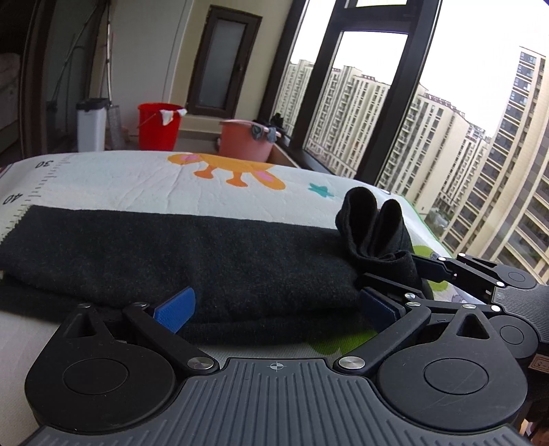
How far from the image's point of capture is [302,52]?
1.71m

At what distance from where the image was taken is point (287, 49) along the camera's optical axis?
5.821 feet

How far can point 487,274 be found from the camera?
0.16m

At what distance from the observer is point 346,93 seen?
4.126 feet

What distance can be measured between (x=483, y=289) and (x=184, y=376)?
0.20 meters

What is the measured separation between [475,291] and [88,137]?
176.2cm

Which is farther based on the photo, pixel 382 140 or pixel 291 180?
pixel 382 140

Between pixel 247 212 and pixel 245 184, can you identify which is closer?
pixel 247 212

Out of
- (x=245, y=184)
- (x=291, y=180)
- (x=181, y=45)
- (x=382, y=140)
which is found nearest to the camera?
(x=245, y=184)

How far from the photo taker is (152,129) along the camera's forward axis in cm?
148.3

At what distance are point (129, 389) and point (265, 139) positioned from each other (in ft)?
5.17

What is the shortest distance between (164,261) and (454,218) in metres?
0.98

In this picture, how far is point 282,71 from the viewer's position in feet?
6.16

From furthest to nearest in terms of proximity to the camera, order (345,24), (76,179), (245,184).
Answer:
(345,24) > (245,184) > (76,179)

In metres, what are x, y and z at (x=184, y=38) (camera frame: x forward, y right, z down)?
(1.519, -0.710, -1.460)

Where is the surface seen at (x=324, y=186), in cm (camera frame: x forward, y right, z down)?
(43.9, 8.5, -6.8)

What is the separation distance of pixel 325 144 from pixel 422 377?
60.15 inches

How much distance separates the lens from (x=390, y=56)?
92.5 cm

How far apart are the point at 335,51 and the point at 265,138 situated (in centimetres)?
72.3

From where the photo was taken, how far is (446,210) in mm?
821

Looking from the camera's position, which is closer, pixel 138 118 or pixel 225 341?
pixel 225 341

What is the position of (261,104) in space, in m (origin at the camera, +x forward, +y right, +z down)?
(2.080, -0.118, -1.058)

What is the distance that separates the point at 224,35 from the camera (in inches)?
63.88
